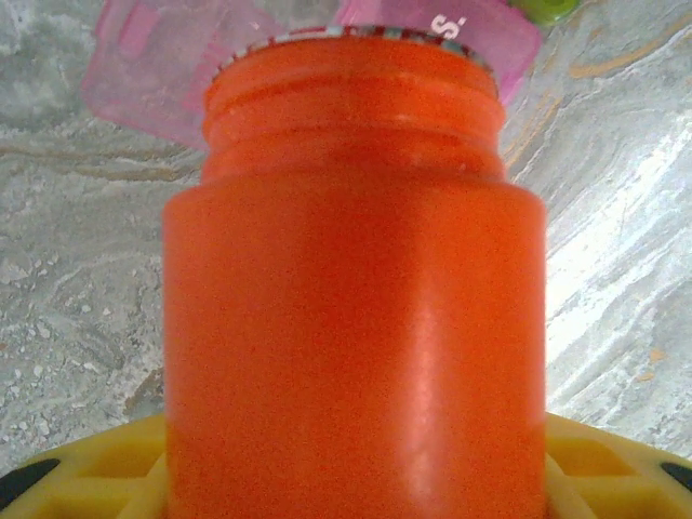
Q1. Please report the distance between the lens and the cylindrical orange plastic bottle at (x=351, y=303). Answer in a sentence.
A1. In camera coordinates, the cylindrical orange plastic bottle at (x=351, y=303) has a depth of 49mm.

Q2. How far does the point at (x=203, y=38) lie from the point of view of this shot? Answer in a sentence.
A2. The camera's distance to the point at (x=203, y=38) comes out to 111mm.

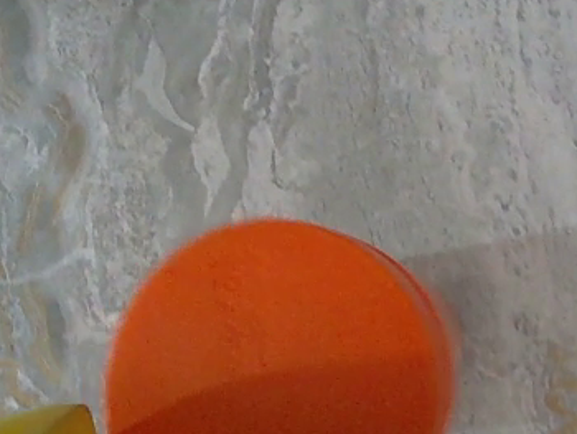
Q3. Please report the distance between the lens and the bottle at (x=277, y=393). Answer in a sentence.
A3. In camera coordinates, the bottle at (x=277, y=393) has a depth of 104mm.

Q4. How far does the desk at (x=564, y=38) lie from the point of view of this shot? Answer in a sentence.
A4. The camera's distance to the desk at (x=564, y=38) comes out to 195mm.

